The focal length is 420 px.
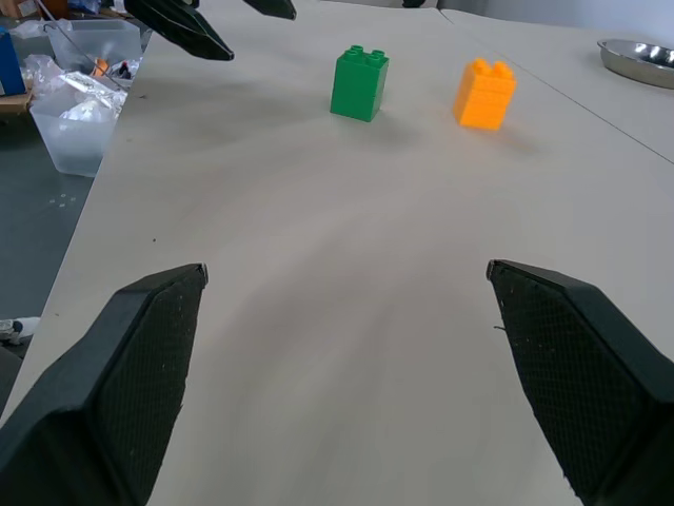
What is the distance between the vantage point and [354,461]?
125 mm

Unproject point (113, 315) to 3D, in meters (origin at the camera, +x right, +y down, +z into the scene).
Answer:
(-0.036, 0.011, 0.069)

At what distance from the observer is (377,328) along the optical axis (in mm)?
165

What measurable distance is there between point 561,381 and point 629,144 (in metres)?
0.365

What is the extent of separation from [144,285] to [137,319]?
13 mm

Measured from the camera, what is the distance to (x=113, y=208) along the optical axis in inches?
8.07

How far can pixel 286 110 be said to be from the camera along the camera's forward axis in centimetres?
31.5

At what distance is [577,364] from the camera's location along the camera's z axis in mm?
69

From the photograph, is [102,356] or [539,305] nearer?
[102,356]

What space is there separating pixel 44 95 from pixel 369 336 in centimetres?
162.5

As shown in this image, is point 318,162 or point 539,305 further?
point 318,162

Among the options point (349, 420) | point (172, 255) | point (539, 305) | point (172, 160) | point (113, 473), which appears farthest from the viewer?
point (172, 160)

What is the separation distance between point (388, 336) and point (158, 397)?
0.345 ft

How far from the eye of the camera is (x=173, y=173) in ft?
0.772

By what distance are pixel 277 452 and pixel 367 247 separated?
0.107 m

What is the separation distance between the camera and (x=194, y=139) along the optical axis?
0.870 ft

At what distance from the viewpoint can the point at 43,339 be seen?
0.145 m

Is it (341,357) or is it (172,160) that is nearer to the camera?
(341,357)

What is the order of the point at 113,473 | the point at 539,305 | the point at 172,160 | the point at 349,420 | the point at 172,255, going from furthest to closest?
the point at 172,160, the point at 172,255, the point at 349,420, the point at 539,305, the point at 113,473

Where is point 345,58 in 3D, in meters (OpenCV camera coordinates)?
(0.011, -0.137, 0.293)

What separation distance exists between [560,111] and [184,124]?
13.31 inches

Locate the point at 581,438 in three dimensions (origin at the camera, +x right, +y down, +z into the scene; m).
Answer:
(0.042, 0.031, 0.068)

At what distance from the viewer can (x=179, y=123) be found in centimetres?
27.8
